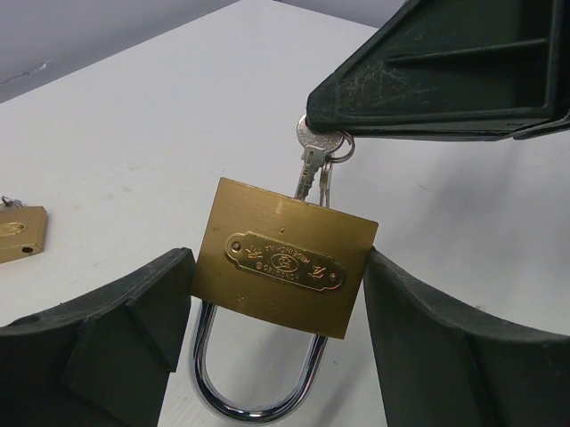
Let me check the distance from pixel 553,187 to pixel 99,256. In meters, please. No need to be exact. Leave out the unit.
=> 0.41
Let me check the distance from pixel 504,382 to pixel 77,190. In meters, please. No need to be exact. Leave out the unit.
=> 0.37
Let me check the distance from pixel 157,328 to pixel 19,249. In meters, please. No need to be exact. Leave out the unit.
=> 0.24
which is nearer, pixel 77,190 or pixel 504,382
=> pixel 504,382
